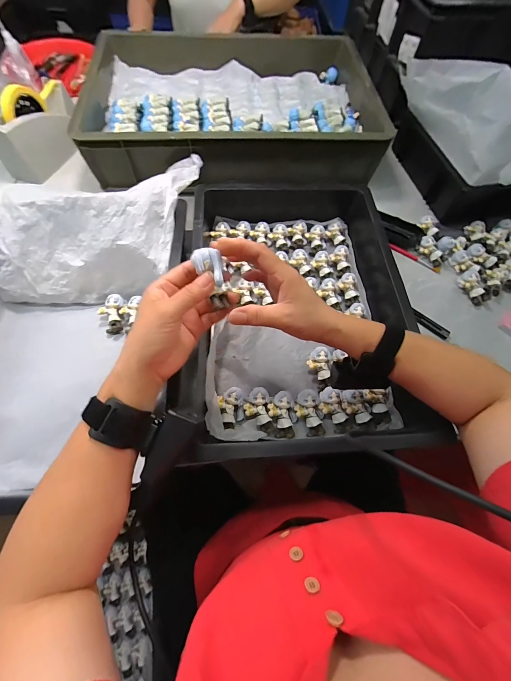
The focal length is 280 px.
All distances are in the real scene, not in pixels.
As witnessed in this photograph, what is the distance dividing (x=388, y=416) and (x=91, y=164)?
0.640m

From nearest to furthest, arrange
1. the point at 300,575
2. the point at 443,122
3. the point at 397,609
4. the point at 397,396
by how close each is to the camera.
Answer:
1. the point at 397,609
2. the point at 300,575
3. the point at 397,396
4. the point at 443,122

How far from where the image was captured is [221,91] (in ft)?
2.040

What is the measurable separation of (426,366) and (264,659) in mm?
264

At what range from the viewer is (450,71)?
1.496ft

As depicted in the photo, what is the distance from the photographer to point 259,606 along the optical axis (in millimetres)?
208

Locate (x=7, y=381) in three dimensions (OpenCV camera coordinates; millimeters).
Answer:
(-339, 56, 384)

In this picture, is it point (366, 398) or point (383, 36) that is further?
point (383, 36)

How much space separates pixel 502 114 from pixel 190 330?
21.69 inches

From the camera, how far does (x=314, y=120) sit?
55.6 centimetres

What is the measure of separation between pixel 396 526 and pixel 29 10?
2294mm

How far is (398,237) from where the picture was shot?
526 mm

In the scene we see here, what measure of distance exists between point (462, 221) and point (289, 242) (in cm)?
31.1

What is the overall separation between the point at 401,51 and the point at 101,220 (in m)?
0.657

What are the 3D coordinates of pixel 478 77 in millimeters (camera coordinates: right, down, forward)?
(347, -408, 436)

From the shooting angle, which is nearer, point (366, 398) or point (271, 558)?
point (271, 558)

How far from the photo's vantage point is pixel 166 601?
403 millimetres

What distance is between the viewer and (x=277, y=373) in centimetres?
42.1

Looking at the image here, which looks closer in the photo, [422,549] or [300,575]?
[422,549]

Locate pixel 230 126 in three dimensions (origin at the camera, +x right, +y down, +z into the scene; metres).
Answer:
(-0.050, -0.423, 0.555)

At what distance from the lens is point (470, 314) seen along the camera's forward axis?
450 millimetres

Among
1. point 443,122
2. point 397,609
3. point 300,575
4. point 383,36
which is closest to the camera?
point 397,609

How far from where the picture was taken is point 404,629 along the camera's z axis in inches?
6.80
